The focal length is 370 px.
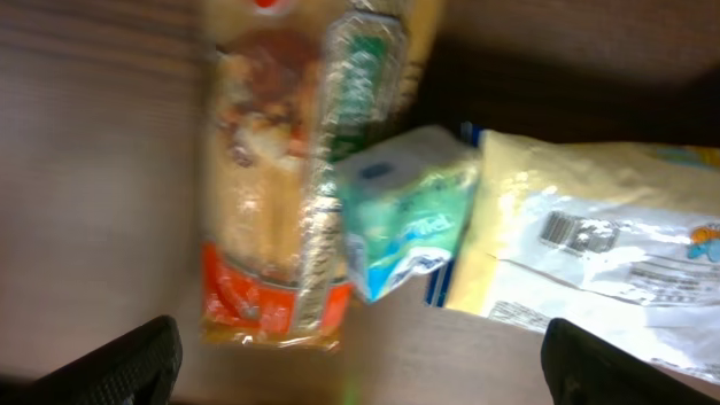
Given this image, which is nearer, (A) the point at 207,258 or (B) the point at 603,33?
(B) the point at 603,33

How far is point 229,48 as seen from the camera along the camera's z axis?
128 mm

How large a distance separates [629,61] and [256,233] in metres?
0.176

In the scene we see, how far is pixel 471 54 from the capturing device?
155 millimetres

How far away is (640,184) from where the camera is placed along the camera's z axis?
13.2cm

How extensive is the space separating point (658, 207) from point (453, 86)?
90mm

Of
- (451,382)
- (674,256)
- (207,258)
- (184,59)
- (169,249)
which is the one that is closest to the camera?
(674,256)

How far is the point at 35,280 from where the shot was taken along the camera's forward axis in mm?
260

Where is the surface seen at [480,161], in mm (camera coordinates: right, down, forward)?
(45, -15, 138)

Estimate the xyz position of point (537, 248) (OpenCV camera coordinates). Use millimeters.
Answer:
(72, 19, 151)

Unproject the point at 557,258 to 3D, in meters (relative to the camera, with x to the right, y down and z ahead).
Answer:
(0.080, 0.023, 0.151)

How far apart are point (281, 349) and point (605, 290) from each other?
0.215 meters

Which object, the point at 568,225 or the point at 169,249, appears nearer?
the point at 568,225

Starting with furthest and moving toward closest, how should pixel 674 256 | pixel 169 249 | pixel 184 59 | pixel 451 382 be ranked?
1. pixel 451 382
2. pixel 169 249
3. pixel 184 59
4. pixel 674 256

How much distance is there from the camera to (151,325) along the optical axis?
0.280ft

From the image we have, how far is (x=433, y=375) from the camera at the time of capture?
279 mm

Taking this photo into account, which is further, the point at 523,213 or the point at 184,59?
the point at 184,59

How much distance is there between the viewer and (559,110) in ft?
0.539

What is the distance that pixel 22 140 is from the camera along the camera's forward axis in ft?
0.647

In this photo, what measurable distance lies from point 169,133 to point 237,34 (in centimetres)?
8.6

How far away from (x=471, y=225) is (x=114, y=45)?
0.582ft

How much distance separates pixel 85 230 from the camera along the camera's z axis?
0.229m
